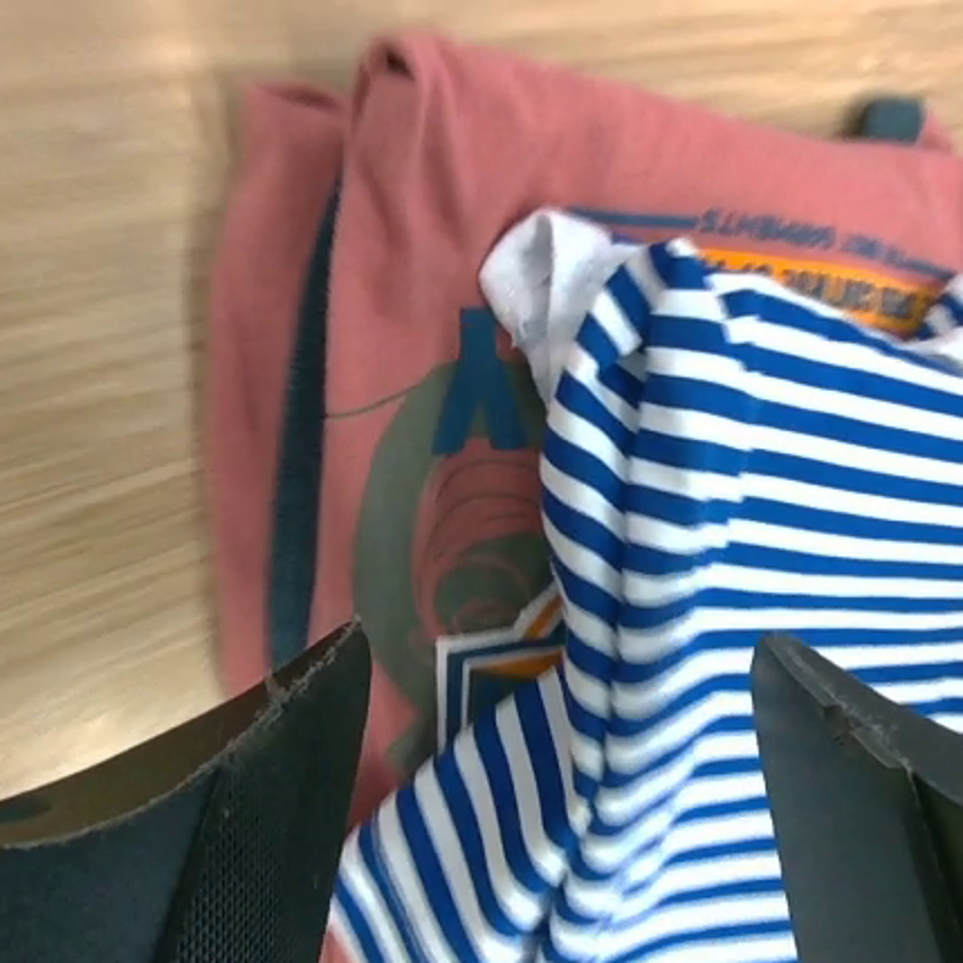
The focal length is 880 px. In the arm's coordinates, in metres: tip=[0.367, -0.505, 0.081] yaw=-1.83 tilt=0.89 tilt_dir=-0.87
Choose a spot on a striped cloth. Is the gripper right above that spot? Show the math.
Striped cloth: at (557, 903)
Going straight down, the gripper lands at: (552, 644)
Gap right in the image ≈ -0.001 m
Gap up in the image ≈ -0.048 m
Image right, in the arm's axes = (cos(yaw), sin(yaw)) = (cos(-1.83), sin(-1.83)) = (-0.256, -0.967)
Image up, in the arm's axes = (-sin(yaw), cos(yaw)) = (0.967, -0.256)
Move = gap right · image right + gap up · image up = -0.001 · (-0.256, -0.967) + (-0.048) · (0.967, -0.256) = (-0.046, 0.013) m
Target = tip + move = (0.367, -0.505) + (-0.046, 0.013) = (0.321, -0.492) m
Distance to move = √((-0.046)² + 0.013²) = 0.048 m
Lined up (within 0.02 m)? 0.048 ≥ 0.02, so no
